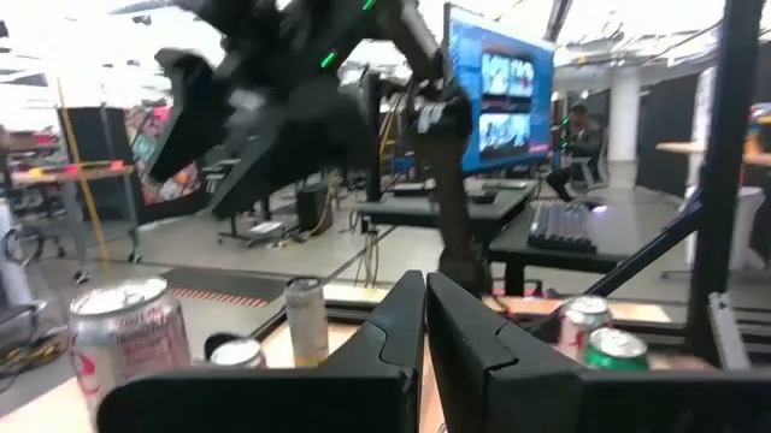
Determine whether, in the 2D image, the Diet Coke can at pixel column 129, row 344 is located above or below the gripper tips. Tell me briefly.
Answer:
In the 2D image, the Diet Coke can at pixel column 129, row 344 is below the gripper tips.
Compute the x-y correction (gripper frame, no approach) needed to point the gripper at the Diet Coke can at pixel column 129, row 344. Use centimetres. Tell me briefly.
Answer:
It's 17.5 centimetres left and 10.3 centimetres down.
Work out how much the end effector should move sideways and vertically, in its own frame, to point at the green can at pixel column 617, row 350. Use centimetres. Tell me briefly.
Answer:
Go 23.6 centimetres right and 22.0 centimetres down.
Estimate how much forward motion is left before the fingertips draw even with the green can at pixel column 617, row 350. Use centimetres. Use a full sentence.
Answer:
The green can at pixel column 617, row 350 lies ahead of the gripper tips, along the gripper axis, by 24.9 centimetres.
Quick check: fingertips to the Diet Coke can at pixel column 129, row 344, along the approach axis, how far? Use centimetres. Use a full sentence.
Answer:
Only counting the approach direction, the Diet Coke can at pixel column 129, row 344 is forward of the fingertip plane by 10.6 centimetres.
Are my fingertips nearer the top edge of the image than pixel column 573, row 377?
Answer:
Yes.
